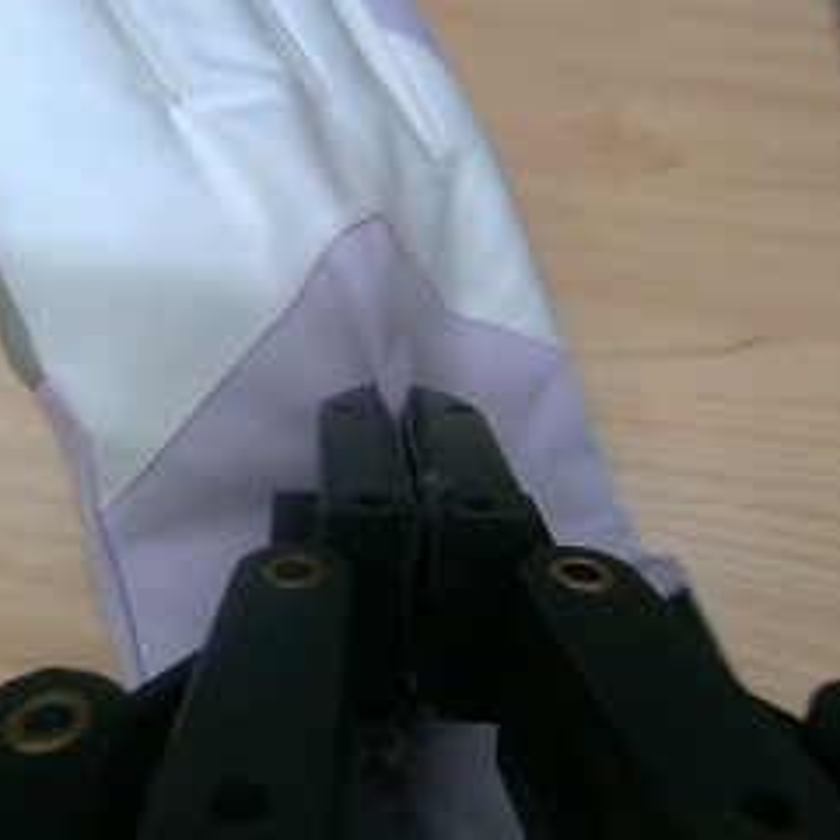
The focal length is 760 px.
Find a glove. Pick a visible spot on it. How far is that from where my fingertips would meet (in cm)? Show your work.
Where the fingertips would meet: at (376, 478), depth ≈ 11.2 cm
Glove: at (211, 159), depth ≈ 15.6 cm
Forward = object depth − fingertip depth = 15.6 − 11.2 = 4.4 cm
Right of the fingertips ≈ -3.0 cm
Down from the fingertips ≈ -6.2 cm
Total distance = √(forward² + right² + down²) = √(4.4² + (-3.0)² + (-6.2)²) = 8.2 cm
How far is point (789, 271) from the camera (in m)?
0.208
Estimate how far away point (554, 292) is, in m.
0.202
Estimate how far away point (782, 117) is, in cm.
23.9
